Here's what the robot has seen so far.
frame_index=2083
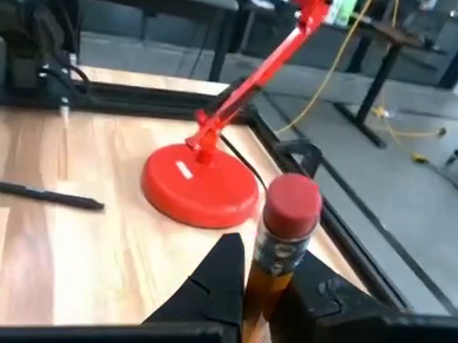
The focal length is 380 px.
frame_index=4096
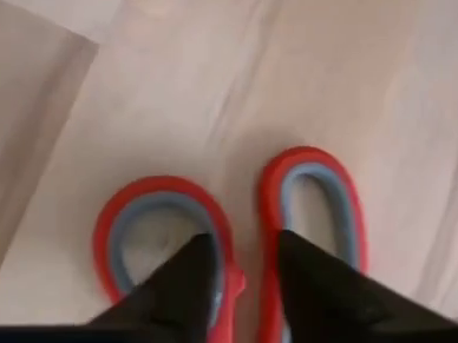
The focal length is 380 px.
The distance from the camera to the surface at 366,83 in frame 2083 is 4.32 m.
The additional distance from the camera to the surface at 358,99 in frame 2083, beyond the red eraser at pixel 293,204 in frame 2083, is 3.90 m.
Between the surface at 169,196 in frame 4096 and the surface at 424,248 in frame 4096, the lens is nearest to the surface at 169,196 in frame 4096.
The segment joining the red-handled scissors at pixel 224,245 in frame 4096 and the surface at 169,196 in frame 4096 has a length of 0.02 m.
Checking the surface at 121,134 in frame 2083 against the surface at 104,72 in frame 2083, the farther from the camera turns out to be the surface at 104,72 in frame 2083.
